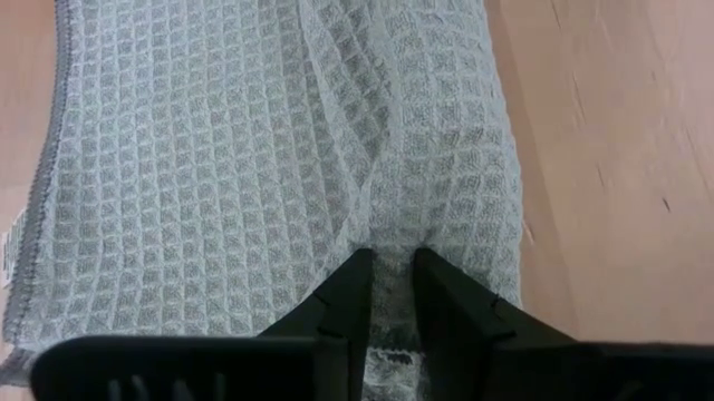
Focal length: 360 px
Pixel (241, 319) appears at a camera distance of 11.2 cm.
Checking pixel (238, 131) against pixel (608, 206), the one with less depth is pixel (608, 206).
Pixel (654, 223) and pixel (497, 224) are 5.0 cm apart.
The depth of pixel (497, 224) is 9.7 cm.
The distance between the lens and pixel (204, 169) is 12.5 cm.
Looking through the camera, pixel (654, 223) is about 10.4 cm away.
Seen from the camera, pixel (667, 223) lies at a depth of 10.4 cm.
